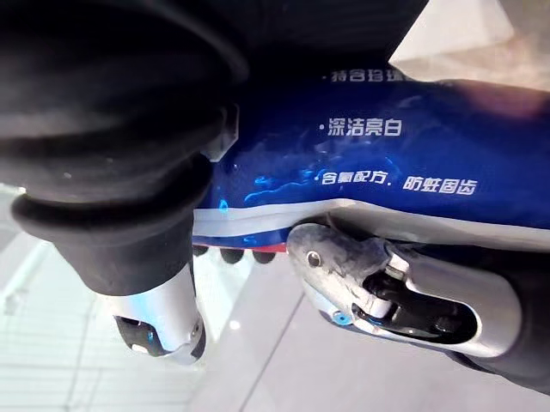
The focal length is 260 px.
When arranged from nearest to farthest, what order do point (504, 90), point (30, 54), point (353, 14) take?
point (30, 54), point (353, 14), point (504, 90)

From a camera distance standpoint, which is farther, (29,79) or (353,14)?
(353,14)

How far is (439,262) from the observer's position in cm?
7.8

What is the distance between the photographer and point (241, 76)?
65mm

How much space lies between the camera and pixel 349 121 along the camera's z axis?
0.080m

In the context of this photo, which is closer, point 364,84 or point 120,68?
point 120,68

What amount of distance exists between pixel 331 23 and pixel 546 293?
0.090 meters

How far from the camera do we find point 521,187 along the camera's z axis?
77 mm

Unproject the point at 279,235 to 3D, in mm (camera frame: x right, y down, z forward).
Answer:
(5, 8, 102)

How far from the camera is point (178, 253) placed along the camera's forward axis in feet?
0.239

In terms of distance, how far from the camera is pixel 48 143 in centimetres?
4.5

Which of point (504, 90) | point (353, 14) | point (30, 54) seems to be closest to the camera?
point (30, 54)

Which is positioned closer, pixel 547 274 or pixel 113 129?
pixel 113 129

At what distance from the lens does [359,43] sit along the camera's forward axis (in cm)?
6.9

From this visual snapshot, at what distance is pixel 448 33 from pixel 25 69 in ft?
0.636

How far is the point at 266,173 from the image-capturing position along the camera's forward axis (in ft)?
0.279

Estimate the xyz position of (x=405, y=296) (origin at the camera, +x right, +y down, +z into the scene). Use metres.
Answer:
(0.041, 0.024, 0.078)

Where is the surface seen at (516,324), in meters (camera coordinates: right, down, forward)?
(0.067, 0.029, 0.069)

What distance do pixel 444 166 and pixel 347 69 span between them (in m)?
0.042

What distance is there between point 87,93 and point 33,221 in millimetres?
31

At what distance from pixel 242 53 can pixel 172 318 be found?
0.249ft

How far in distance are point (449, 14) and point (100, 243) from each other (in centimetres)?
20.3

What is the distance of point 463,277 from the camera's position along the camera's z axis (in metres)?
0.073
